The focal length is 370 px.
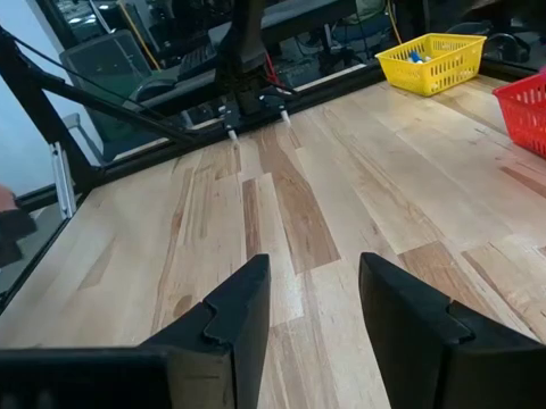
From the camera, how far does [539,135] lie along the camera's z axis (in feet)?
1.104

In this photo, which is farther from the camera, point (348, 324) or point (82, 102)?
point (82, 102)

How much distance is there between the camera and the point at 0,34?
1.994 ft

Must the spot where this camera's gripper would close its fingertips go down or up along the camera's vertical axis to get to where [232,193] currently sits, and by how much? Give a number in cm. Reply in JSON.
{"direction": "up", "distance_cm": 3.4}

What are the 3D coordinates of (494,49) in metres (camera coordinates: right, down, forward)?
(0.357, -0.250, 0.580)

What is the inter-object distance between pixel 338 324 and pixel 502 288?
0.115 m

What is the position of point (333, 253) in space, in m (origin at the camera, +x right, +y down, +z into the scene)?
(0.056, 0.045, 0.337)

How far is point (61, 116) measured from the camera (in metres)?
0.706

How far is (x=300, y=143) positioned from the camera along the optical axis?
58.5cm

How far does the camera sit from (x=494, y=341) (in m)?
0.058

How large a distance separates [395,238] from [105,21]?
3387 mm

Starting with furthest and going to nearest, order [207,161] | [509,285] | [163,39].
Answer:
[163,39], [207,161], [509,285]

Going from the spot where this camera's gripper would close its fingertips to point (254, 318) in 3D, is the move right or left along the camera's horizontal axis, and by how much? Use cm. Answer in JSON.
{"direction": "left", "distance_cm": 1.7}

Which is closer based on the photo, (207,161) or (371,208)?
(371,208)

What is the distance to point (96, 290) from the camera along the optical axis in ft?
1.396

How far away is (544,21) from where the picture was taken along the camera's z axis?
0.299 meters

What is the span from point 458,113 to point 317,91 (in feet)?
1.076

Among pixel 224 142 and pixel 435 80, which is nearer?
pixel 435 80

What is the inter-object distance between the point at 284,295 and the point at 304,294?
1.7 centimetres

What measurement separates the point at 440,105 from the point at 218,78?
391 mm

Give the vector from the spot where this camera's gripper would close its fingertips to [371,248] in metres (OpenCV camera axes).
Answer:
(0.074, 0.020, 0.217)

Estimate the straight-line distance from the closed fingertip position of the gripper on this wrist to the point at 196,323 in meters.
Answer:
0.050

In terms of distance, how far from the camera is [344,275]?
0.309 m

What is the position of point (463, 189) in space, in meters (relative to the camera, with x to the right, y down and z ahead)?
(0.184, -0.015, 0.349)

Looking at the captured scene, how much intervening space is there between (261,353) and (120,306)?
338mm

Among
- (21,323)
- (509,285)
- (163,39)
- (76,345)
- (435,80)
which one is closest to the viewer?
(509,285)

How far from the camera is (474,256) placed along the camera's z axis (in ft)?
0.913
